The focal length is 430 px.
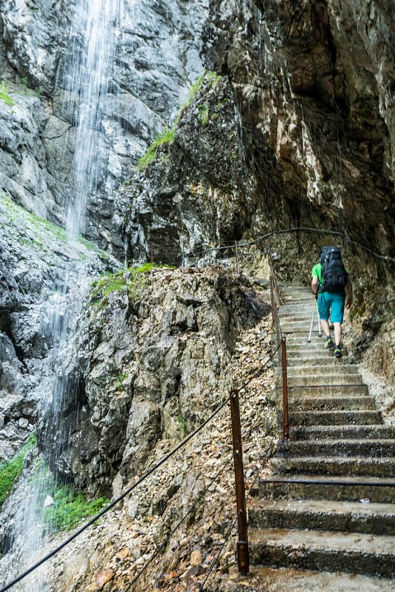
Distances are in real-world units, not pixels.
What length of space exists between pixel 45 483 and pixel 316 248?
986 centimetres

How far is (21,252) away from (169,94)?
1921 centimetres

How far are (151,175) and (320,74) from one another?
46.3 feet

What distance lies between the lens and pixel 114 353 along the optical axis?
8568mm

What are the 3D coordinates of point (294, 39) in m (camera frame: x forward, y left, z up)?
(6.09, -1.28, 3.35)

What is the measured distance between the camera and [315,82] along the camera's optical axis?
6.25m

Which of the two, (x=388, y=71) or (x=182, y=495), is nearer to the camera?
(x=388, y=71)

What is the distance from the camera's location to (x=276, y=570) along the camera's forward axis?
10.9 ft

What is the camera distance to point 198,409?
23.1 feet

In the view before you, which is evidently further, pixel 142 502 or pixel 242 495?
pixel 142 502

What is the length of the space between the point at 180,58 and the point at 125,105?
6440 millimetres

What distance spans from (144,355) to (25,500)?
4385mm

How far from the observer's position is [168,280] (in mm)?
9144

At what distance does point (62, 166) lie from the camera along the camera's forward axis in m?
32.1

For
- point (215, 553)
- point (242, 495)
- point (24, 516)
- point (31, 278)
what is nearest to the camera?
point (242, 495)

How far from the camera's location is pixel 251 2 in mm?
8575

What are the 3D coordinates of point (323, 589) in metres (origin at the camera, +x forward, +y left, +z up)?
(3.00, -0.93, -2.17)

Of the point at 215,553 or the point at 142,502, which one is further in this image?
the point at 142,502

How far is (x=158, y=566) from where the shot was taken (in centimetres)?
447

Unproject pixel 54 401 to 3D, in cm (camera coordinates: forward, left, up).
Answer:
(930, 318, -239)

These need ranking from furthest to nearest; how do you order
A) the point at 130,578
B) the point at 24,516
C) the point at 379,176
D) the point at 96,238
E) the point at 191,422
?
the point at 96,238
the point at 24,516
the point at 191,422
the point at 379,176
the point at 130,578

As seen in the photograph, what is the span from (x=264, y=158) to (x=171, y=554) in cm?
1158

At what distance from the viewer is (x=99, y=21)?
34.4 meters
